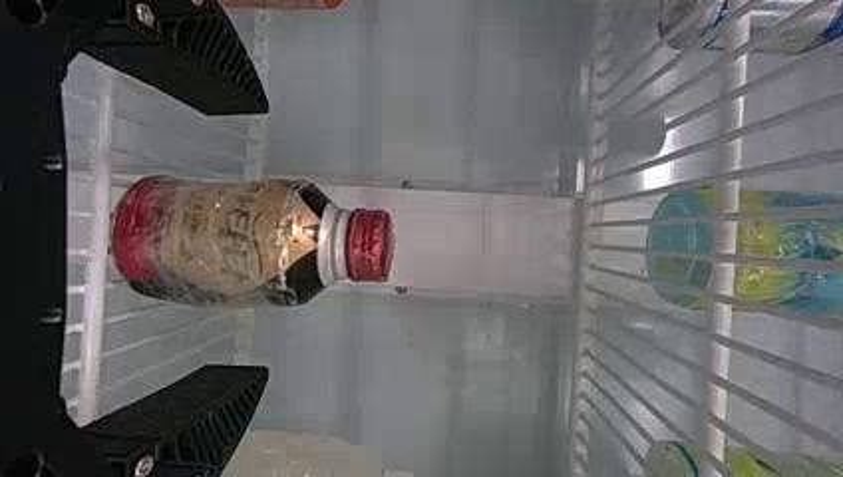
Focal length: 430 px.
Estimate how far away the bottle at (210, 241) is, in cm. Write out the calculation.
Physical size: about 13.1 cm
Opposite edges: (112, 240), (392, 245)
Size in pixels = sqrt((392 - 112)^2 + (245 - 240)^2) = 280 px
Depth = focal length * physical size / size in pixels = 430 * 13.1 / 280 = 20.1 cm
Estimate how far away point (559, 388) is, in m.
0.378
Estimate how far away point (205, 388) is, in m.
0.148
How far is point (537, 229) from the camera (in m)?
0.360
